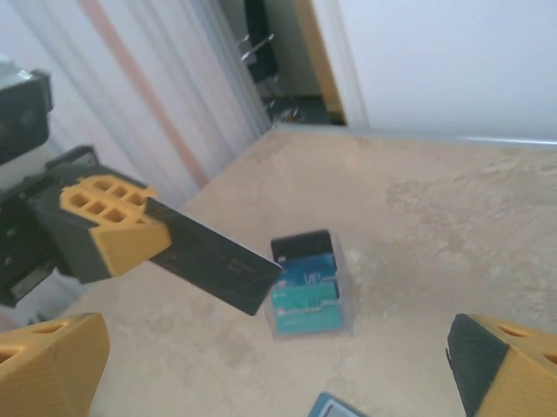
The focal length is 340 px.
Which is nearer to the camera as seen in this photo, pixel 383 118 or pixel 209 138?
pixel 383 118

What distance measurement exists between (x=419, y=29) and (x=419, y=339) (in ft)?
1.789

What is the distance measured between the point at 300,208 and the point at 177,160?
0.388 meters

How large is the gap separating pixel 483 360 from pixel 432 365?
331 millimetres

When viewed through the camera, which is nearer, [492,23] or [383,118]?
[492,23]

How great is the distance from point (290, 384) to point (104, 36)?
0.734 meters

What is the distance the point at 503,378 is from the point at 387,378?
0.338 m

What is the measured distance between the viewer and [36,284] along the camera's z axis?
0.705 feet

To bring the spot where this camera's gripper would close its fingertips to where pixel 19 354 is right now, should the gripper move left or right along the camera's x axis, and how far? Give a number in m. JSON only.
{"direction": "left", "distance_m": 0.053}

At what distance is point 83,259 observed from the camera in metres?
0.198

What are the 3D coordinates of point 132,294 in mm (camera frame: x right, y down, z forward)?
(-274, 167, 650)

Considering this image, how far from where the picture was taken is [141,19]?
73.8 cm

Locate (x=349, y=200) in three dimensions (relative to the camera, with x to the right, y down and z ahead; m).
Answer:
(0.131, -0.011, 0.614)

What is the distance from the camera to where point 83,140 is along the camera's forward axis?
715 millimetres

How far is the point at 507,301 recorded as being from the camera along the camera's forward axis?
0.379 meters

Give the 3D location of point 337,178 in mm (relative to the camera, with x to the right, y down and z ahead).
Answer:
(120, -55, 676)

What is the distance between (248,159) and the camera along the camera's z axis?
88.9 cm

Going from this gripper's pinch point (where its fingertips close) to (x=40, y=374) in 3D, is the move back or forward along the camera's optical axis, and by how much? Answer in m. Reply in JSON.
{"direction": "back", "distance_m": 0.024}

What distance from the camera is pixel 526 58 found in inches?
21.69

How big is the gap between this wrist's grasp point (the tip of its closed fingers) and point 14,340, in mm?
62

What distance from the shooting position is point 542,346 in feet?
0.239

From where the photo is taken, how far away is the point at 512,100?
1.990 ft

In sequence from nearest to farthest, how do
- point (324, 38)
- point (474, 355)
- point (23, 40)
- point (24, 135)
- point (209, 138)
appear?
point (474, 355) → point (24, 135) → point (23, 40) → point (324, 38) → point (209, 138)

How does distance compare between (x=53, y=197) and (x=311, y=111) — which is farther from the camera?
(x=311, y=111)

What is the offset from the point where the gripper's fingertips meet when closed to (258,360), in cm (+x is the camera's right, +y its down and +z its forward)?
(-2.5, 16.6, 35.0)

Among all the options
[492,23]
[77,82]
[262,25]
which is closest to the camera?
[492,23]

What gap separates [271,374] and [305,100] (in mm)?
2828
